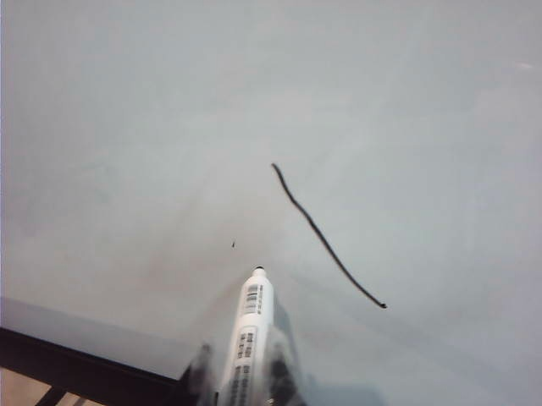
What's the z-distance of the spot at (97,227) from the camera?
0.260 metres
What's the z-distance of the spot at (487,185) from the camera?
0.144 metres
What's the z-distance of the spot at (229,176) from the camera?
0.191 metres
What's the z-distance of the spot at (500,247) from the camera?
0.155 metres
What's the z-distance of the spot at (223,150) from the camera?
0.184 metres
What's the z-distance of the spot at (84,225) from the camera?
0.265 metres
